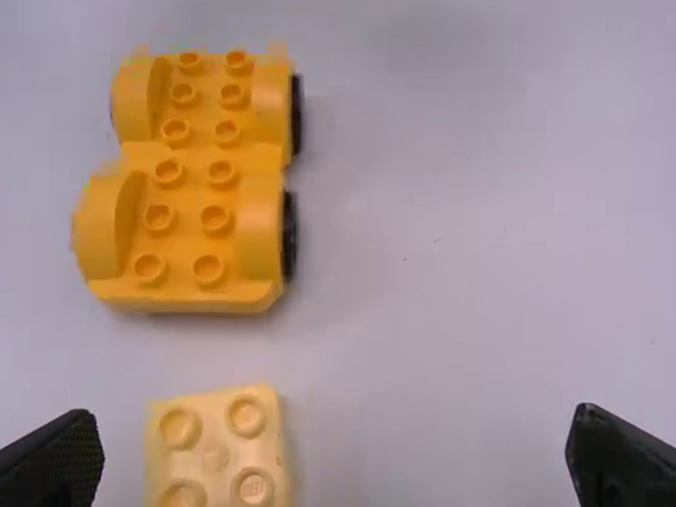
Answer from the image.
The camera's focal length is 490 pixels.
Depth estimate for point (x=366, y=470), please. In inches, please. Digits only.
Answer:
5.1
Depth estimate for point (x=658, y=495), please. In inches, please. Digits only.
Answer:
2.7
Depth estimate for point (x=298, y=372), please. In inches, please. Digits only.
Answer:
5.6
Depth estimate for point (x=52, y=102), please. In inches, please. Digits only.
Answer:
7.5
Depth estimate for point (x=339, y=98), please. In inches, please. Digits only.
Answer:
7.6
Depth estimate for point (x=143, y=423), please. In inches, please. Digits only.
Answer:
5.3
